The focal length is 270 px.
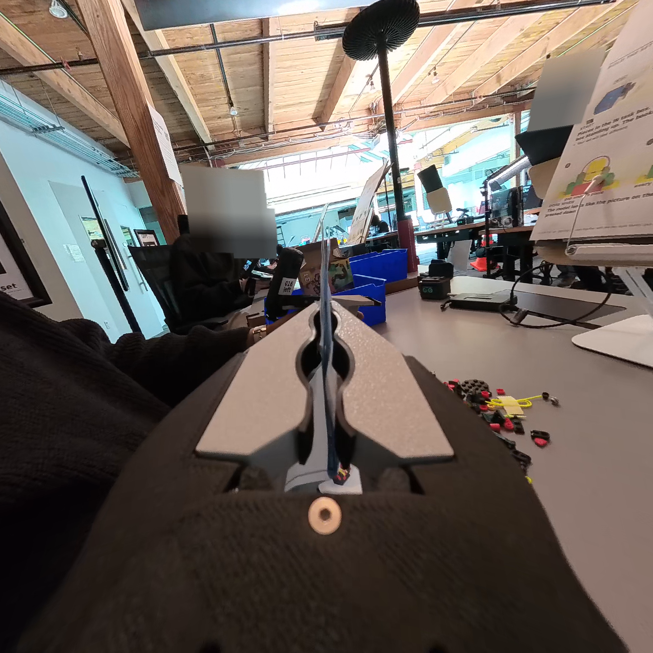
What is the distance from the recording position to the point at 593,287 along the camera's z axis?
205.7 centimetres

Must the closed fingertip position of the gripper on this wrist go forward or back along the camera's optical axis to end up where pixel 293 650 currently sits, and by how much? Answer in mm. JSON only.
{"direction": "back", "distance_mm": 116}

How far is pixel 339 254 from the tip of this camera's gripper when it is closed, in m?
0.640

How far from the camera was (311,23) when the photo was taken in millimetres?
3208

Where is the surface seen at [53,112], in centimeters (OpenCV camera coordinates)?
(-356.7, -280.3, 358.1)

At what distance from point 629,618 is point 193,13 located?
282.5 cm

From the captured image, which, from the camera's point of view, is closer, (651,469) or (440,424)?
(440,424)

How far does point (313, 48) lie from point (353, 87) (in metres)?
1.374

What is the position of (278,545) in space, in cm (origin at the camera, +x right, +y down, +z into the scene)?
(-0.8, 3.7, 4.6)

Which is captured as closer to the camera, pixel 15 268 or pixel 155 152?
pixel 15 268

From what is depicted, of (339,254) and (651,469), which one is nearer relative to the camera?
(651,469)

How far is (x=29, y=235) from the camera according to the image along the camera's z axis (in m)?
2.997

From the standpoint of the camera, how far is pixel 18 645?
5.55 inches

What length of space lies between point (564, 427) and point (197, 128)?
5931 millimetres

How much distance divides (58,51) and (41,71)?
0.958 feet

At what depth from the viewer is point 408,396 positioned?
0.260ft

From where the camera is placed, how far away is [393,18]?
1.361 meters

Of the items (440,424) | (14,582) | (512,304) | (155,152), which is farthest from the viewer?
(155,152)

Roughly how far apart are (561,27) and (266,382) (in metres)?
7.441

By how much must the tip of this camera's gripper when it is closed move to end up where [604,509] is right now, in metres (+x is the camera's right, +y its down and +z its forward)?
(0.196, 0.144, 0.041)

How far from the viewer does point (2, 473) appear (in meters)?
0.178

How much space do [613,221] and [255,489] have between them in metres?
0.463

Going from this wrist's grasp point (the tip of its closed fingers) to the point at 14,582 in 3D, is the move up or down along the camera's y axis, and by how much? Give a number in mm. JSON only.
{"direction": "down", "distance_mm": 157}

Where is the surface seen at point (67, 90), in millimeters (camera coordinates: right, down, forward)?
(-2979, -2709, 3151)

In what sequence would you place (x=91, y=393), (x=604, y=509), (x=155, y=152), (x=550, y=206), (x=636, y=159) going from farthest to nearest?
1. (x=155, y=152)
2. (x=550, y=206)
3. (x=636, y=159)
4. (x=91, y=393)
5. (x=604, y=509)

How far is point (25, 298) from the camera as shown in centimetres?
65.4

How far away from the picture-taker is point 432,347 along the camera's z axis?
494mm
